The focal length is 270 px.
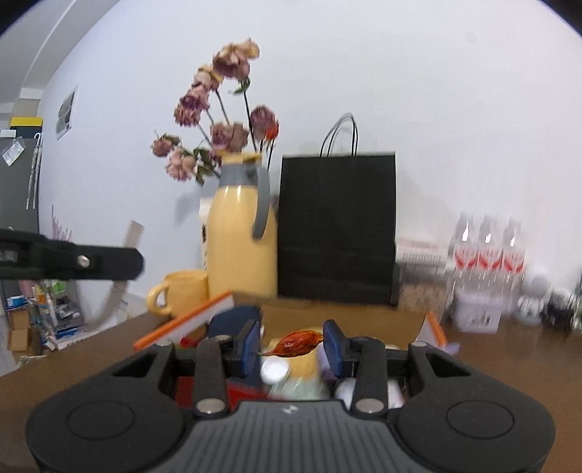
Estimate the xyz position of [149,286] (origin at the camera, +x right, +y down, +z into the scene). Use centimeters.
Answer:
(-58.3, 9.7, 99.9)

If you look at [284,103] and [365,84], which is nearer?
[365,84]

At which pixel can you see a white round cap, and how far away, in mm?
[274,368], 270 mm

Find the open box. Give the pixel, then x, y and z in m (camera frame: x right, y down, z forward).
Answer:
[182, 323], at (-0.144, 0.080, 0.329)

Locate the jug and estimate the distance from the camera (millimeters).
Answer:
(241,233), 468 millimeters

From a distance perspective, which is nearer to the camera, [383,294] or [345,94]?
[383,294]

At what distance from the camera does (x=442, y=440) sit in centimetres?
4.0

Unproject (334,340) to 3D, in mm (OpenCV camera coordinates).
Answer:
(17, 32, 108)

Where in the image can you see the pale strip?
[118, 287]

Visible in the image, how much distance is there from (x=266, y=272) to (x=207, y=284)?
0.129 metres

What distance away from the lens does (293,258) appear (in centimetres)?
59.4

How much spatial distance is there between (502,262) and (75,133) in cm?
212.1

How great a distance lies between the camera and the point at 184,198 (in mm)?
837

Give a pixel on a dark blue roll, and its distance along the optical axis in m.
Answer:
[228,318], 0.328 m

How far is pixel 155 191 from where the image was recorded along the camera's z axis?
891 mm

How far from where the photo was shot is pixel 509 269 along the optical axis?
1.477 feet

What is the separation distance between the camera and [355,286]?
0.541 m

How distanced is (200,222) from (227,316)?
12.92 inches

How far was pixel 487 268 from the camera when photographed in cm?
47.4

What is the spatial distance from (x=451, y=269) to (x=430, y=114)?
0.367 m

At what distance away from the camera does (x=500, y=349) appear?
1.155ft

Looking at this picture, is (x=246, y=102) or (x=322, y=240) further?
(x=246, y=102)
